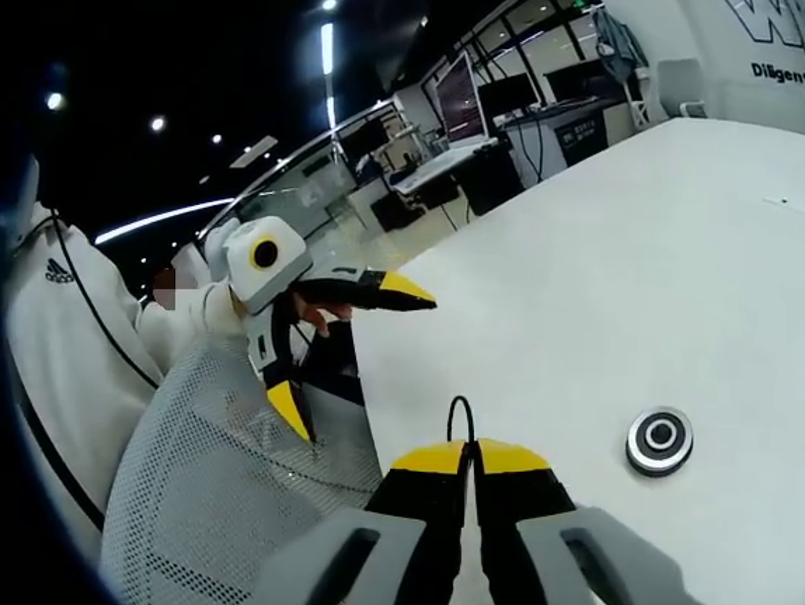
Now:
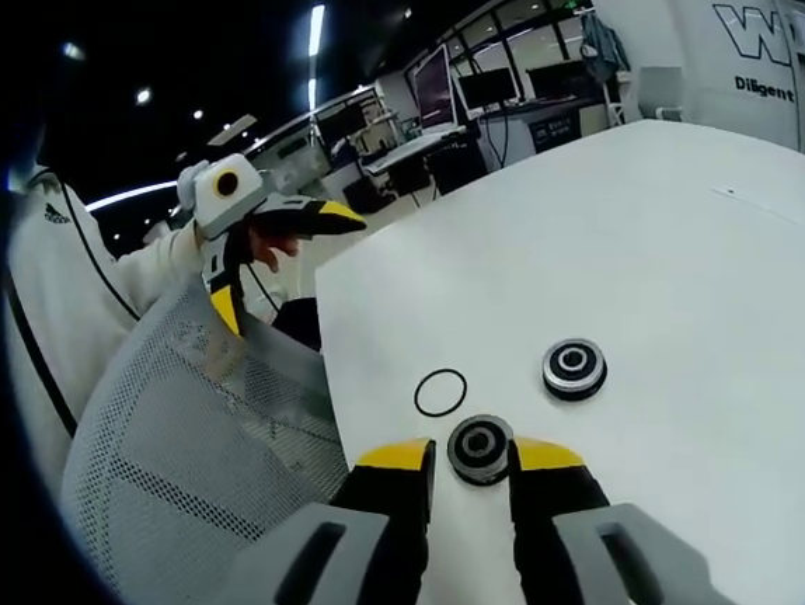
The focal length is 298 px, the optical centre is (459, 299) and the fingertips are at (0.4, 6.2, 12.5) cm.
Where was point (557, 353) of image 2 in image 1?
[643, 426]
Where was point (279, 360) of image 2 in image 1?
[323, 421]
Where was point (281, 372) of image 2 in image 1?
[323, 432]
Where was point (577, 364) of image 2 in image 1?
[665, 440]
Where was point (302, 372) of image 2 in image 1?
[345, 430]
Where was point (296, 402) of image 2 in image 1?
[340, 460]
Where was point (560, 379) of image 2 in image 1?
[647, 458]
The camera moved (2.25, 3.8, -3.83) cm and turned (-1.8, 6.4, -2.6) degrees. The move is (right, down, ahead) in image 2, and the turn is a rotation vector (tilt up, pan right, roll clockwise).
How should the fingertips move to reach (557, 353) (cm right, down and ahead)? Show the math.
In image 1: (643, 426)
Lens distortion: too large to triangulate
Estimated depth: about 19.0 cm
Right of the camera: about 6.6 cm
Down from the camera: about 3.6 cm
Offset = (right, down, depth) - fingertips = (6.6, 3.6, 19.0) - (0.4, 6.2, 12.5) = (6.2, -2.6, 6.5) cm
Would the fingertips close on that exact spot? no
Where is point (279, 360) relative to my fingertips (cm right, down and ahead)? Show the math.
In image 1: (323, 421)
Lens distortion: too large to triangulate
Estimated depth: about 26.5 cm
Right of the camera: about -18.7 cm
Down from the camera: about 6.3 cm
Offset = (right, down, depth) - fingertips = (-18.7, 6.3, 26.5) - (0.4, 6.2, 12.5) = (-19.1, 0.1, 14.0) cm
Would the fingertips close on that exact spot? no
